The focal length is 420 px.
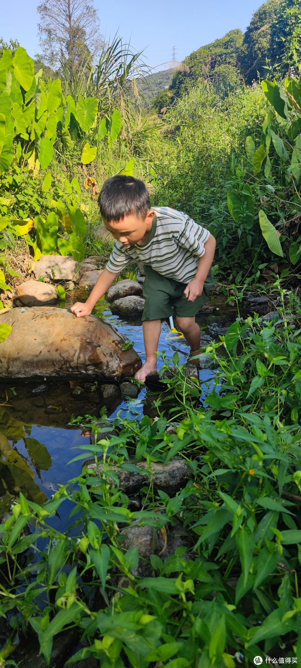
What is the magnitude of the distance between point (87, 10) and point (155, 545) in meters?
27.2

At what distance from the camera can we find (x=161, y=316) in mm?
2662

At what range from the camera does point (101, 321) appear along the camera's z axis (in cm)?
283

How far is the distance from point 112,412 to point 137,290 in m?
2.16

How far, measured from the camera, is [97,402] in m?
2.45

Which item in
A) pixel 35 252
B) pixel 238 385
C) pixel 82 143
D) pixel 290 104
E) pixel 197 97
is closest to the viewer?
pixel 238 385

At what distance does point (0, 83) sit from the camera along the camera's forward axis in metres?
3.46

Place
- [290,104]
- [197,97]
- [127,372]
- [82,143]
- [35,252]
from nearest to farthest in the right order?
[127,372]
[290,104]
[35,252]
[82,143]
[197,97]

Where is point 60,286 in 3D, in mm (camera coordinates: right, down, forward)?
(-892, -473, 4164)

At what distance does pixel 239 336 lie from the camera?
1656 mm

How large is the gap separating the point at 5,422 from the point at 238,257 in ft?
8.35

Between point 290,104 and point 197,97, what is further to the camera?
point 197,97

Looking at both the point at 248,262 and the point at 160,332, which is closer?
the point at 160,332

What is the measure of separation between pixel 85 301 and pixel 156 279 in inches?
64.8

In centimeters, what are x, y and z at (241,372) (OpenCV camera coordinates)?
(42, 18, 197)

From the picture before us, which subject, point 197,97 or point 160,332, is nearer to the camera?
point 160,332

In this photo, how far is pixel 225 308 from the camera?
3717 millimetres

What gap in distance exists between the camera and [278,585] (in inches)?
39.0

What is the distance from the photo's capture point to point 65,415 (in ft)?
7.72

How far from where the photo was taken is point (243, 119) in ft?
17.9

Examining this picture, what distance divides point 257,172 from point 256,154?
0.63 ft

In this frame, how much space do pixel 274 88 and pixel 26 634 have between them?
3743mm

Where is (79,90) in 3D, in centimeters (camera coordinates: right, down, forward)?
(-133, -458, 795)
